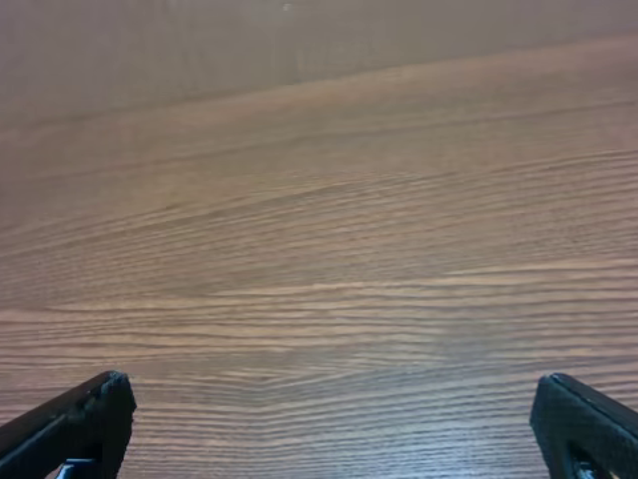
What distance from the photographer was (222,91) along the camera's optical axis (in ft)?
2.04

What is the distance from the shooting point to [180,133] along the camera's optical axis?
0.56m

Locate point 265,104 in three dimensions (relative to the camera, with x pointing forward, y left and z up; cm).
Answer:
(57.3, 7.1, 17.9)

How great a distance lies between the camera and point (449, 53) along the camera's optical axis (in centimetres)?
56.6

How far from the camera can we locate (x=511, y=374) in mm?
238

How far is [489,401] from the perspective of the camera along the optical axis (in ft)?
0.75

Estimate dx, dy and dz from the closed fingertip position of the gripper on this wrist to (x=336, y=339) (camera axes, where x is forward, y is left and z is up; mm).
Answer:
(183, -9, -30)

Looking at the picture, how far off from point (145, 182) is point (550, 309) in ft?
1.35

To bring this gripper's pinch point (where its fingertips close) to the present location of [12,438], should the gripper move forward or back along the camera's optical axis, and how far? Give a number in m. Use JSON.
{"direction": "back", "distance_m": 0.030}

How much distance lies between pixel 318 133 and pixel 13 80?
1.576 ft

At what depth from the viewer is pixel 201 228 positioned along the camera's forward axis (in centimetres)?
39.6

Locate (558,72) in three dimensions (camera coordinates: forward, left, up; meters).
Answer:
(0.483, -0.276, 0.192)

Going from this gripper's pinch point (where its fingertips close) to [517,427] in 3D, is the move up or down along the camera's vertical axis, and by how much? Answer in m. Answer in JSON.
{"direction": "down", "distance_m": 0.062}

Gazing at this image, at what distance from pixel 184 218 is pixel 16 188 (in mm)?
270

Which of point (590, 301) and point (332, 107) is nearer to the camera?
point (590, 301)

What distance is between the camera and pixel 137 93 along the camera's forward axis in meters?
0.64

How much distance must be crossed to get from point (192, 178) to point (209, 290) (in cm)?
17.6

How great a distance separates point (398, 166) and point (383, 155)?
2.8 cm

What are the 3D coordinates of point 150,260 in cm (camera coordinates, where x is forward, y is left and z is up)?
(37.6, 14.5, -1.8)

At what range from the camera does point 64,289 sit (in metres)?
0.37

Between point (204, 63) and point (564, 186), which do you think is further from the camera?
point (204, 63)

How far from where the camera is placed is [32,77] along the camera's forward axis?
629 mm

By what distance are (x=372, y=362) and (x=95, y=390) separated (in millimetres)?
199

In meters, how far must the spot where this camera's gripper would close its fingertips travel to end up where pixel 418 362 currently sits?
0.17

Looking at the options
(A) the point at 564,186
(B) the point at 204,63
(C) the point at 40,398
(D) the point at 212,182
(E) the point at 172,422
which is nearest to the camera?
(E) the point at 172,422

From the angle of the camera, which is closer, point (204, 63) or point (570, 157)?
point (570, 157)

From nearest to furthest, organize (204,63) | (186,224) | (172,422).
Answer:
(172,422)
(186,224)
(204,63)
